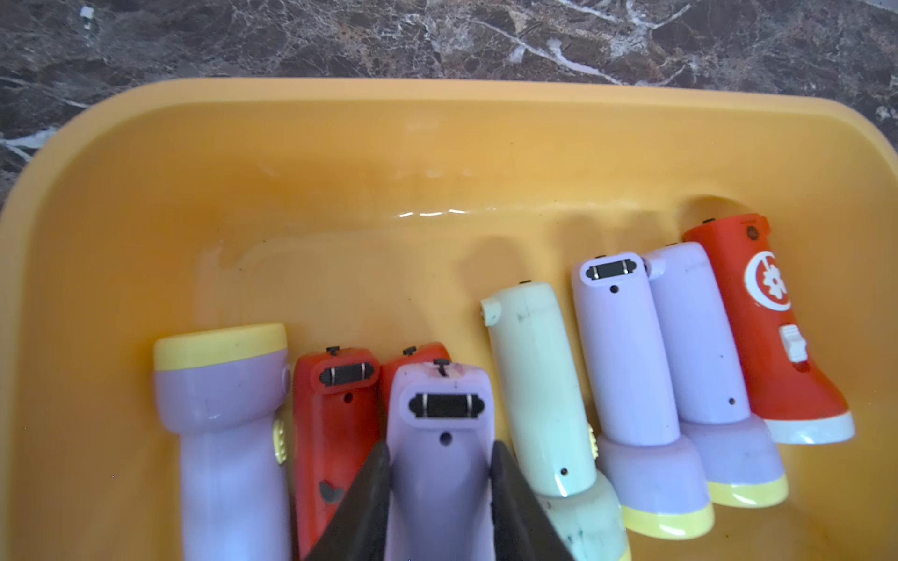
- Please state the horizontal and vertical adjustment that aligns the gripper's axis with the yellow tray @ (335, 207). (Unit: mm) Digits only. Count left and up as positive.
= +53, +46
- I need the distance between the fingertips and the red flashlight @ (796, 400). (Unit: mm) Digits only.
= 192
- The yellow tray — depth in mm? Digits only.
= 159
